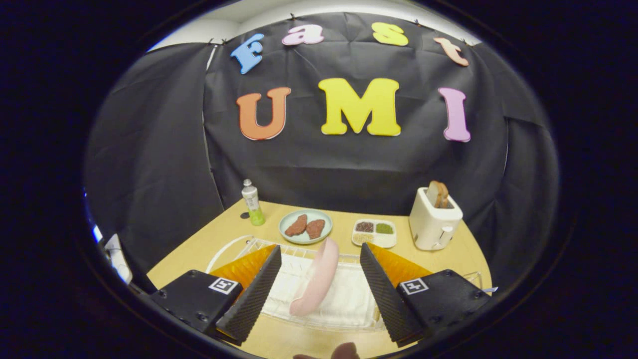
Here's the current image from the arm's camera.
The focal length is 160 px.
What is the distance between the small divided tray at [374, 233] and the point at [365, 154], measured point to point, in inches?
14.4 in.

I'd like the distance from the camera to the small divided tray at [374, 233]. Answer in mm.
514 mm.

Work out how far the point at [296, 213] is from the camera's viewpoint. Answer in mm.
633 mm.

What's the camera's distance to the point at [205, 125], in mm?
685 mm.

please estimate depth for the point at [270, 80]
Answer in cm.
57.3 cm.

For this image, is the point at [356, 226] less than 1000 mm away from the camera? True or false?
True.

